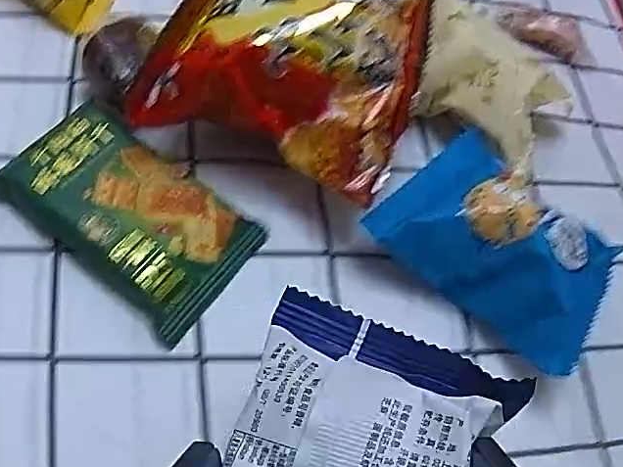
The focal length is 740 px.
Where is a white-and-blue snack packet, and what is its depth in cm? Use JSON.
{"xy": [347, 453], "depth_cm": 14.6}
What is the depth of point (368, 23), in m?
0.241
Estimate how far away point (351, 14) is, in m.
0.239
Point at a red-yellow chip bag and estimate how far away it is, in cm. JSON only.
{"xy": [260, 52], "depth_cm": 22.9}
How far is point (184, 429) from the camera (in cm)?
22.1
